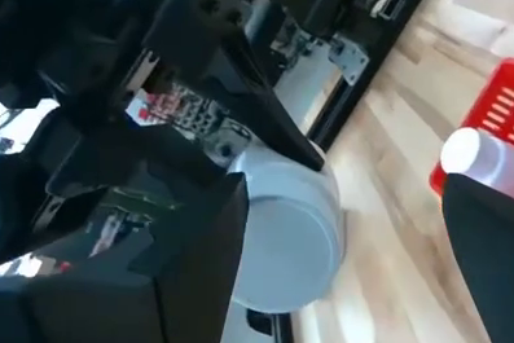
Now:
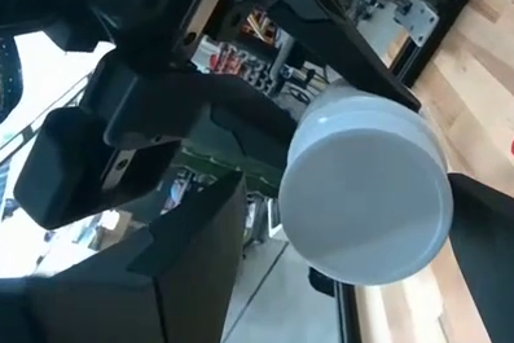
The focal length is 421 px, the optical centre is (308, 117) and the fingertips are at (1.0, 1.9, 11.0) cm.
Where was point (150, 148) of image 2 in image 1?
[85, 193]
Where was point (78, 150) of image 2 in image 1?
[15, 197]
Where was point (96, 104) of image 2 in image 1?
[36, 154]
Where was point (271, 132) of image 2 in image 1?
[198, 180]
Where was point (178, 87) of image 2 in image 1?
[117, 142]
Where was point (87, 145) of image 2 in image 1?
[23, 192]
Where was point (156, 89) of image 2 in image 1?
[97, 145]
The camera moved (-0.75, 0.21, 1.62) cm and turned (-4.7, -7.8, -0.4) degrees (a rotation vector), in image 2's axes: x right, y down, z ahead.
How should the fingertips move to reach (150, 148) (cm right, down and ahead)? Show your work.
In image 1: (85, 193)
Lens distortion: small
With the camera's turn undone = (85, 193) rotated by (4.7, 7.8, 0.4) degrees = (155, 153)
Shift in x = 155 − 150 = 5 px, too small to triangulate
Depth by eye ≈ 16.4 cm
Right of the camera = (x − centre x) × depth / focal length = (150 − 308) × 16.4 / 421 = -6.2 cm
Down from the camera = (y − centre y) × depth / focal length = (148 − 117) × 16.4 / 421 = 1.2 cm
Offset = (right, down, depth) − fingertips = (-6.2, 1.2, 16.4) − (1.0, 1.9, 11.0) = (-7.2, -0.7, 5.4) cm
Between the fingers? no
